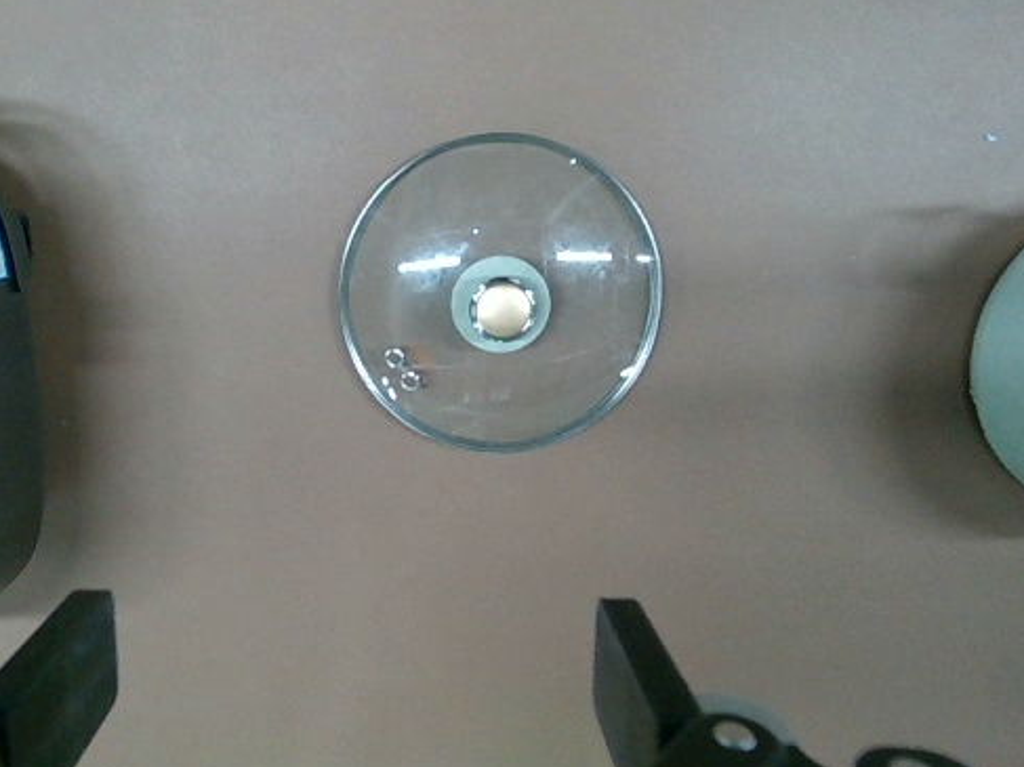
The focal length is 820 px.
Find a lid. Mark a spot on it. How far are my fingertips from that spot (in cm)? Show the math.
Where the fingertips would meet: pixel (356, 642), depth ≈ 16.4 cm
Lid: pixel (501, 274), depth ≈ 56.5 cm
Forward = object depth - fingertip depth = 56.5 - 16.4 = 40.1 cm
Right of the fingertips ≈ 7.5 cm
Down from the fingertips ≈ -10.4 cm
Total distance = √(forward² + right² + down²) = √(40.1² + 7.5² + (-10.4)²) = 42.1 cm
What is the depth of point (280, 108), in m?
0.598
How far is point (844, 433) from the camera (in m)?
0.625
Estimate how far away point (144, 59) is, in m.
0.594
